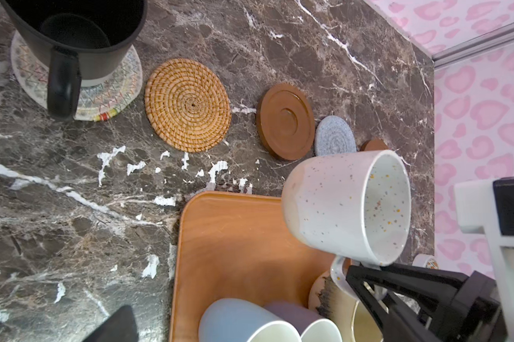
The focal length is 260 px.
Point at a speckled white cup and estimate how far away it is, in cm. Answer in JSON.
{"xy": [346, 192], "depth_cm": 20.2}
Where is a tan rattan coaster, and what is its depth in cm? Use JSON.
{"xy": [186, 99], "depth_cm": 31.1}
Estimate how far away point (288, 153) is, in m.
0.393
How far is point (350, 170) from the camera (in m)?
0.208
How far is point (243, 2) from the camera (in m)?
0.374
